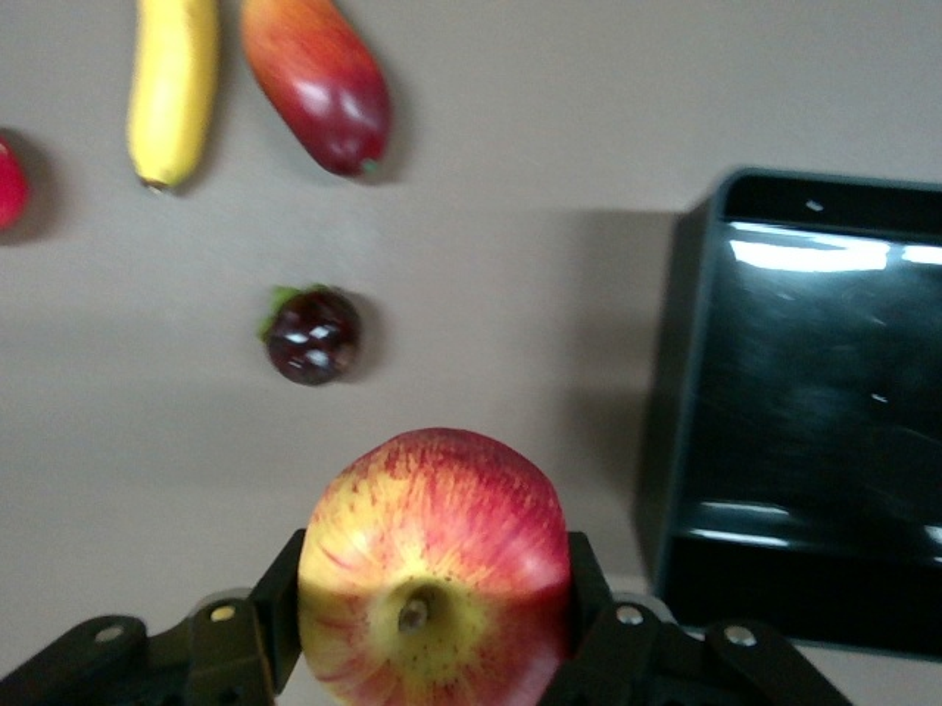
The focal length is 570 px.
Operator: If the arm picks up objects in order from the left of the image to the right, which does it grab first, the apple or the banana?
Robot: the banana
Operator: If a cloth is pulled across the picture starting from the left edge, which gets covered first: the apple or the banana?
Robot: the banana
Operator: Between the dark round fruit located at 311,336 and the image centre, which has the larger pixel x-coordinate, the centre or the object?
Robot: the centre
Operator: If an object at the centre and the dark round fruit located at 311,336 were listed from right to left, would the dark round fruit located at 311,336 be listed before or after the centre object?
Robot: after
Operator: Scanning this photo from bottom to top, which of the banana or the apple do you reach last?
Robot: the banana
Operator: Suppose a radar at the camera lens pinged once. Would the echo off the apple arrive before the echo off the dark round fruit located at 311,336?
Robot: yes
